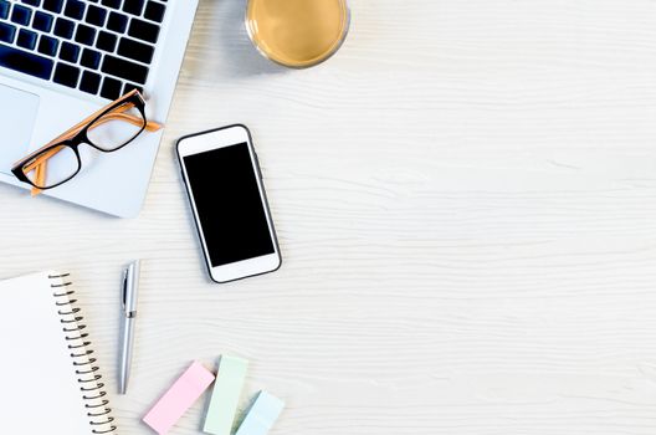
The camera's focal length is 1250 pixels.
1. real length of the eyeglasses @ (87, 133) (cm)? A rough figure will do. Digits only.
13
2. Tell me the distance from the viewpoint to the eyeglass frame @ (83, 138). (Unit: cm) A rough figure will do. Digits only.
112
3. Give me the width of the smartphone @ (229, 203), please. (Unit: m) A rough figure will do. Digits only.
0.07
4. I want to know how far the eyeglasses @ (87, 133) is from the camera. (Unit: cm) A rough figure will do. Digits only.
112
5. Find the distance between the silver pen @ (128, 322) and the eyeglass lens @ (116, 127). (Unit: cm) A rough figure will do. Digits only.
18
